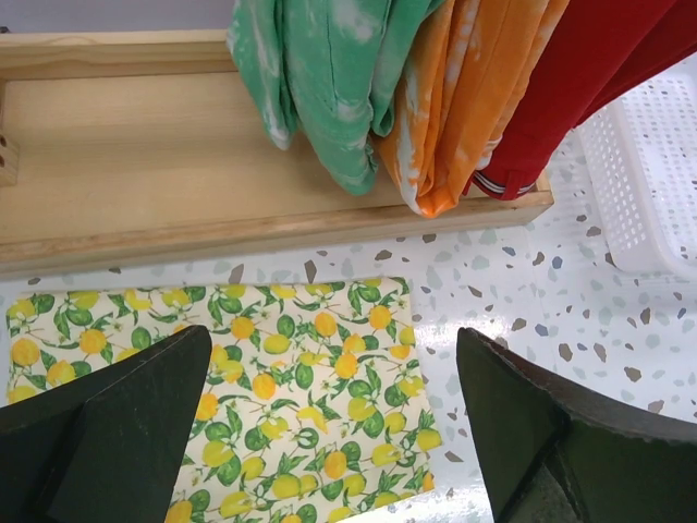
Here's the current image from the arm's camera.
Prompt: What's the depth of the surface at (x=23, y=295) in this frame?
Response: Roughly 37.6 cm.

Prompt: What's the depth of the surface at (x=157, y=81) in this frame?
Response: Roughly 47.0 cm.

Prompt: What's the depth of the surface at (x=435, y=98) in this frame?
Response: Roughly 24.2 cm.

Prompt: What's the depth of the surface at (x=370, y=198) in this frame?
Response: Roughly 45.0 cm.

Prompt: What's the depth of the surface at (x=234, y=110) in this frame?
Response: Roughly 47.1 cm.

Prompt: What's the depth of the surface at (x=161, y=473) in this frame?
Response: Roughly 11.1 cm.

